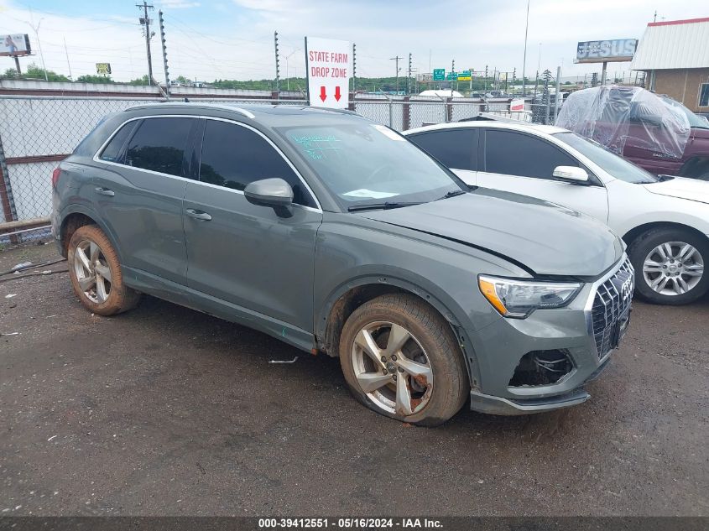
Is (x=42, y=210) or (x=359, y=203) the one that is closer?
(x=359, y=203)

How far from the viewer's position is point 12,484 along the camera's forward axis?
2.71m

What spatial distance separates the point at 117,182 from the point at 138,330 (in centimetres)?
121

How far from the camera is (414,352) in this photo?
3.14 m

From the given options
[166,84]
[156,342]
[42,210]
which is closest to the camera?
[156,342]

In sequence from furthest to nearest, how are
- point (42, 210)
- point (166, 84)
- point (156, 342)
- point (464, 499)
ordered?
point (166, 84) → point (42, 210) → point (156, 342) → point (464, 499)

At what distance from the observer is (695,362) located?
13.5 feet

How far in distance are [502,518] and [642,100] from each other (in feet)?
28.2

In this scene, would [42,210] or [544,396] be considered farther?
[42,210]

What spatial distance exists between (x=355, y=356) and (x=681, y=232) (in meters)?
3.67

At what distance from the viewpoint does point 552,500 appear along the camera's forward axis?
2645mm

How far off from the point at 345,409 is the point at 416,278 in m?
1.02

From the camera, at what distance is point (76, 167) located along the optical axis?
4750mm

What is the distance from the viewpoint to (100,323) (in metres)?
4.76

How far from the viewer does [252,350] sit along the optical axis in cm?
426

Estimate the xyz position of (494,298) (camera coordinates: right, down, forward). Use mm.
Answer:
(697, 163, 2785)

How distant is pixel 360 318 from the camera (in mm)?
3227

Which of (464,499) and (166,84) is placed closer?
(464,499)

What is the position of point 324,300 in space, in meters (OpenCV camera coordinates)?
(-0.18, 0.21, 3.35)

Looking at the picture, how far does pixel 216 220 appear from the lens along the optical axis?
377 centimetres

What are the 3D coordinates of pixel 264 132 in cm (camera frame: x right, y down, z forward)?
(-59, -87, 369)

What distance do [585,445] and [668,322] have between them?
2391 millimetres

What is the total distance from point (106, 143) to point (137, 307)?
1.45 metres
